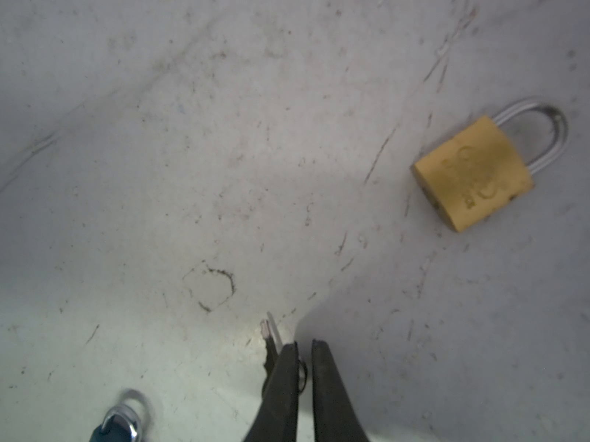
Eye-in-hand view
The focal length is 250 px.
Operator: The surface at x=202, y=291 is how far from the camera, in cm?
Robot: 11.1 centimetres.
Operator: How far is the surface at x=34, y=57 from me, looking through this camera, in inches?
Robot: 5.0 inches.
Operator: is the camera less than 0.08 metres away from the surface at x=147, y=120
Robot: No.
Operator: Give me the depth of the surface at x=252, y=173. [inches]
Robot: 4.0 inches.
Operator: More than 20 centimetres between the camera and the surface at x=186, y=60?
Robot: No.
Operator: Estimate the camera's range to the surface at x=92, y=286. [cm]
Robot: 12.7 centimetres.
